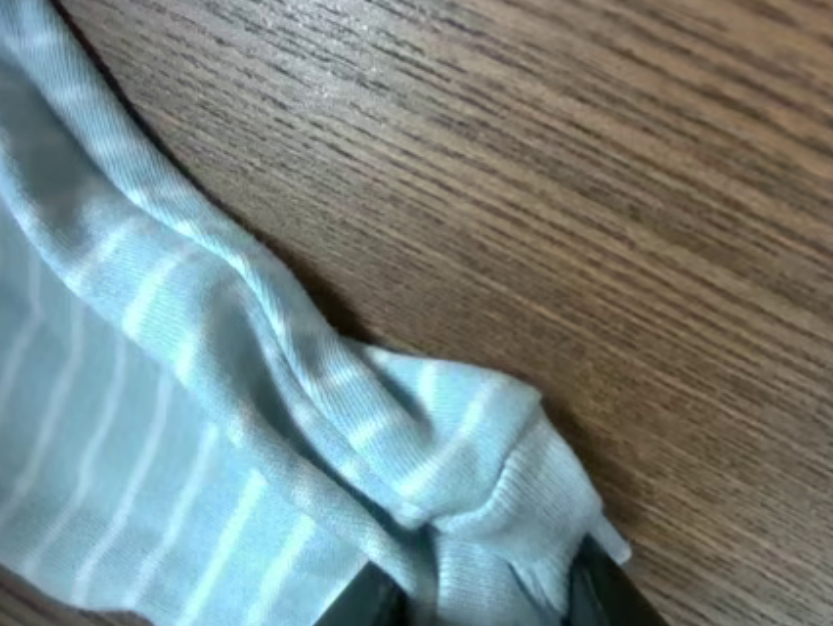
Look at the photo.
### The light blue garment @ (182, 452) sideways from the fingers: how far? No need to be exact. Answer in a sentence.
The sideways correction needed to align the end effector with the light blue garment @ (182, 452) is 5 cm to the left.

